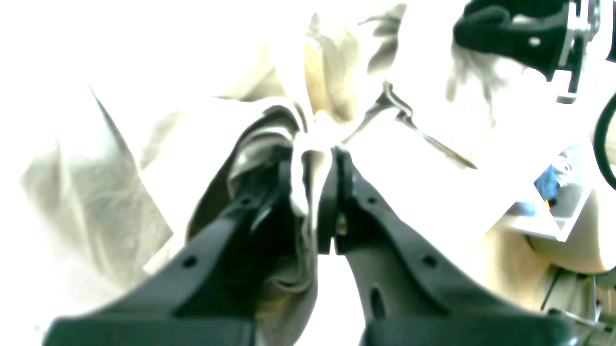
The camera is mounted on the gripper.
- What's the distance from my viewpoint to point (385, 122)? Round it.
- Its depth is about 22 centimeters.
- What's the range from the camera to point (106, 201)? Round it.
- Point (106, 201) sits about 15 centimeters away.
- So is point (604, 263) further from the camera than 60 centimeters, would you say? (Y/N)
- Y
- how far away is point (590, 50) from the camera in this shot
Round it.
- Close to 18 centimeters.
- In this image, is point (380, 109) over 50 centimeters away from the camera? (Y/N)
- N
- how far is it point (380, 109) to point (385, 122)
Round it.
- That's roughly 1 centimeter.
